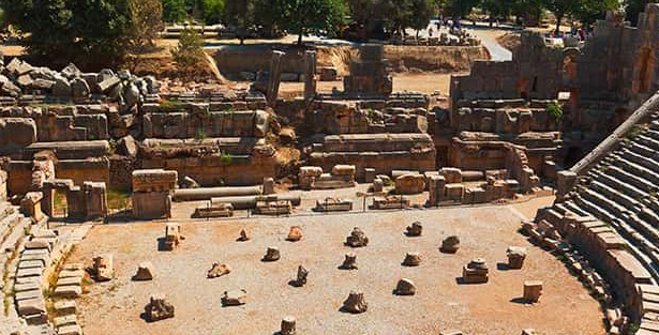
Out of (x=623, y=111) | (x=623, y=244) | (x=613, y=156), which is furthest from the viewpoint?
(x=623, y=111)

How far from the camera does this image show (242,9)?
1829 inches

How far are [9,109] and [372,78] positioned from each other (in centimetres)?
1149

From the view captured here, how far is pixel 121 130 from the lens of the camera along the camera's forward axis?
81.6 feet

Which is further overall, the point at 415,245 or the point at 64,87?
the point at 64,87

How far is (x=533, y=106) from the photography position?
27644mm

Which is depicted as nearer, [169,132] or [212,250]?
[212,250]

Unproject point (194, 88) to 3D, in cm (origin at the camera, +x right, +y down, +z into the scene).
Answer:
(-559, -329, 3410)

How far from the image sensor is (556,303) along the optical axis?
55.7 ft

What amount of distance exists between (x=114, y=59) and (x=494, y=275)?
23615 mm

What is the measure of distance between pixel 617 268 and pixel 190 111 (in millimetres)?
13315

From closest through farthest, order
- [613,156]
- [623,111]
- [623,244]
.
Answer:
[623,244], [613,156], [623,111]

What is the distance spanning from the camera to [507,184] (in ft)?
77.3

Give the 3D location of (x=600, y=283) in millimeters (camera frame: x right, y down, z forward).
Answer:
(5793, 2473, 17784)

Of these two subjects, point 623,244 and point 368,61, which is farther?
point 368,61

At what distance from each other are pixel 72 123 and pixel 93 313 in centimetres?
967

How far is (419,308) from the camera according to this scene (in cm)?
1652

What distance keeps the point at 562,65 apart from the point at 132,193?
14911 millimetres

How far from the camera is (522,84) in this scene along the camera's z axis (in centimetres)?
2807

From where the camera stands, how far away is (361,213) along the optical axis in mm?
22261

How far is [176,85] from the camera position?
1404 inches

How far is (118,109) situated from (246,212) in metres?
5.81

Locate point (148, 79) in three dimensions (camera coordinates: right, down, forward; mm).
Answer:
(-5899, -2862, 26784)
